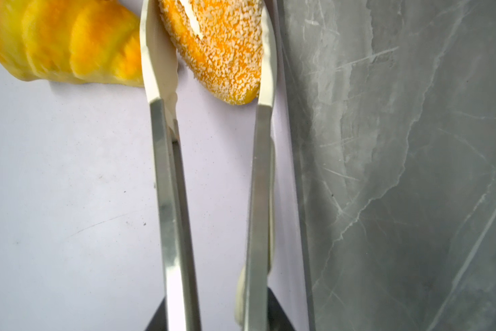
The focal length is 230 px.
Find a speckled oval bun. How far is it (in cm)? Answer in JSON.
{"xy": [221, 55], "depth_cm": 12.9}
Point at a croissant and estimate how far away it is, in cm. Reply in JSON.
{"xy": [59, 31], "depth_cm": 13.2}
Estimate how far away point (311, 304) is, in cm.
19.5
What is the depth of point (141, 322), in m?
0.19
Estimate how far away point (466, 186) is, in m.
0.19
